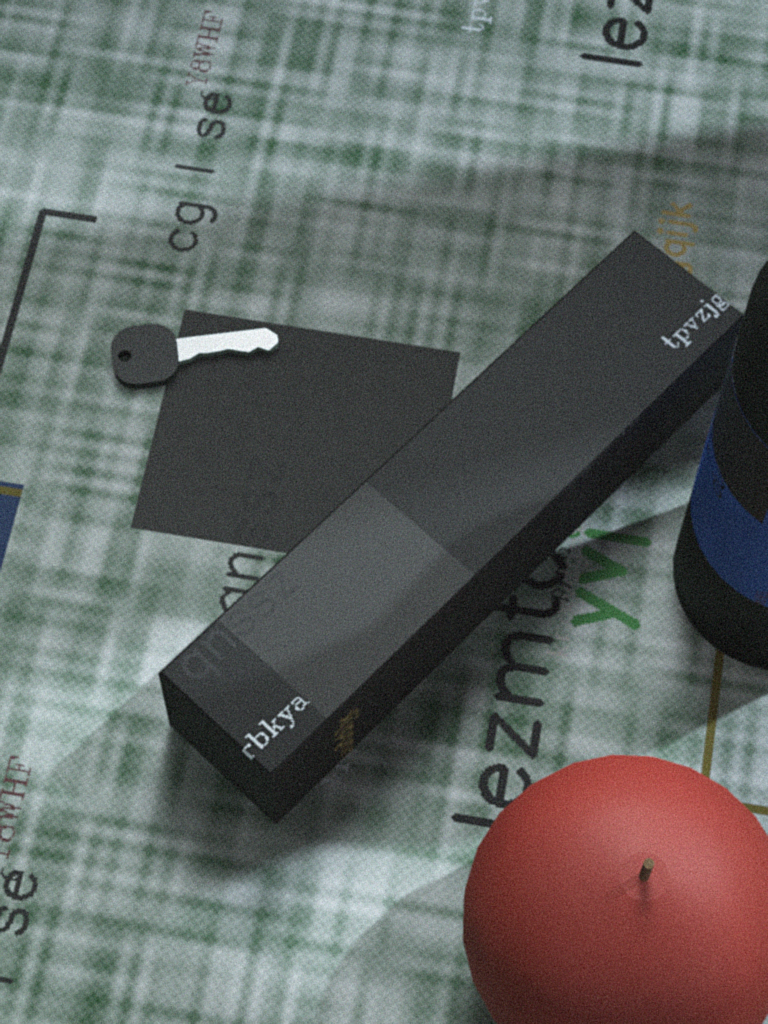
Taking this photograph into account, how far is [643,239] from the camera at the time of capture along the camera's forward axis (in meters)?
0.65

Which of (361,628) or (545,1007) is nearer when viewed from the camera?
(545,1007)

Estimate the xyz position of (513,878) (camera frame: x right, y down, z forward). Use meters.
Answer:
(0.031, 0.087, 0.539)

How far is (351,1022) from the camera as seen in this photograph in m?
0.59

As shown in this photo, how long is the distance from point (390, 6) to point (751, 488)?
0.831 ft

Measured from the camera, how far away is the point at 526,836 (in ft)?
1.78

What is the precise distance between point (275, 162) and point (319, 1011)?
0.870 feet

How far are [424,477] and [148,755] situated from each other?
107mm

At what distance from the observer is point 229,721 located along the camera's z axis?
581 millimetres

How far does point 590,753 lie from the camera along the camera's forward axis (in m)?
0.62

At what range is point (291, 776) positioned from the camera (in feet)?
1.94

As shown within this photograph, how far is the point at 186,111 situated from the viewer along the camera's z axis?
0.71m

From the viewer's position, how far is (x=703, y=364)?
0.64 m

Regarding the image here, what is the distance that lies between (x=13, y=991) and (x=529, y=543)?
181mm

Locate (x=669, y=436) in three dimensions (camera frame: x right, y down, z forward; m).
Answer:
(0.083, -0.022, 0.661)

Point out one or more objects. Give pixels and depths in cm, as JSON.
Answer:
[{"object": "key", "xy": [170, 352], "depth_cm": 67.1}]

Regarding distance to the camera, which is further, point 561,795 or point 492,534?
point 492,534
